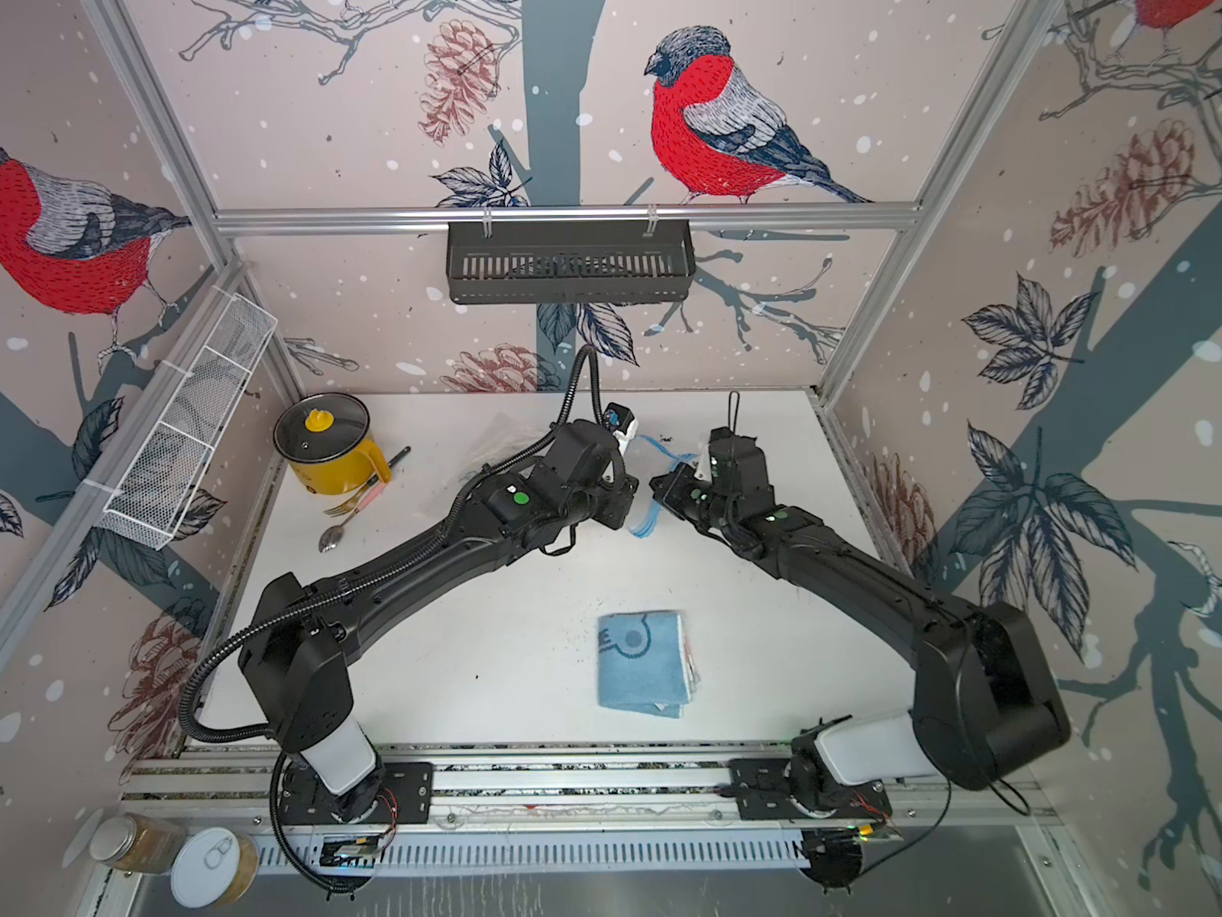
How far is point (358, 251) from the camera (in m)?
1.01
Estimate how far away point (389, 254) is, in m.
1.01
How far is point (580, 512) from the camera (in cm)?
63.2
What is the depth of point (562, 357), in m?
1.20
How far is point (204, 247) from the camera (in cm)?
95.4
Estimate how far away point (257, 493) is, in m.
1.12
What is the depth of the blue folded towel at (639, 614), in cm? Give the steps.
Edge pixels: (598, 615), (680, 614)
True span ≈ 12.8 cm
Span in pixels = √((680 - 598)² + (615 - 614)²) = 82 px
Focal length ≈ 560 px
Distance from the camera = focal length × true span / span in pixels = 560 × 12.8 / 82 = 87.4 cm
